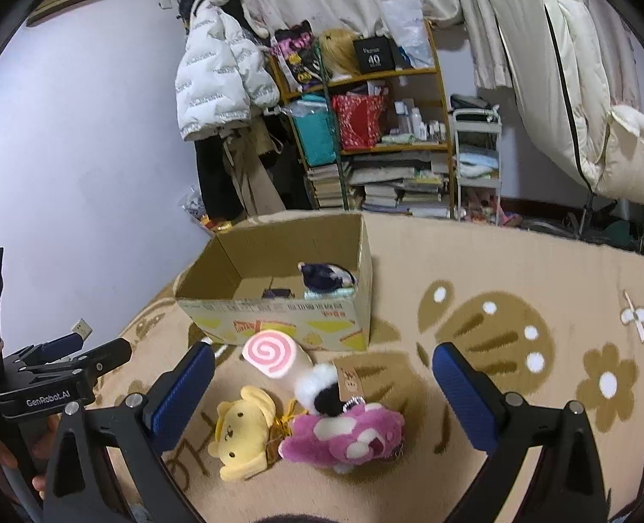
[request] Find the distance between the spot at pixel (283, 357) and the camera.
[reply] 0.264 meters
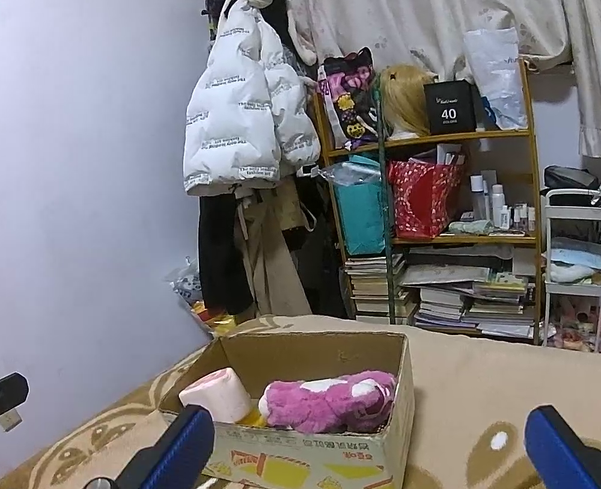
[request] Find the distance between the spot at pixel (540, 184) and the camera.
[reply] 0.927 meters
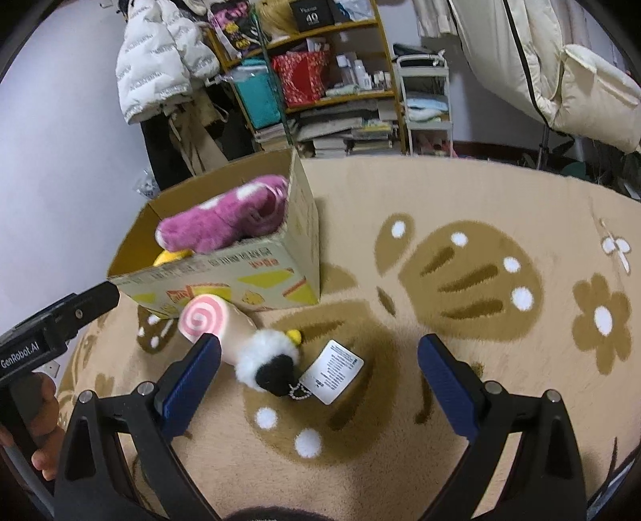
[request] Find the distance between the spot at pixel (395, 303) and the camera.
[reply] 0.235 meters
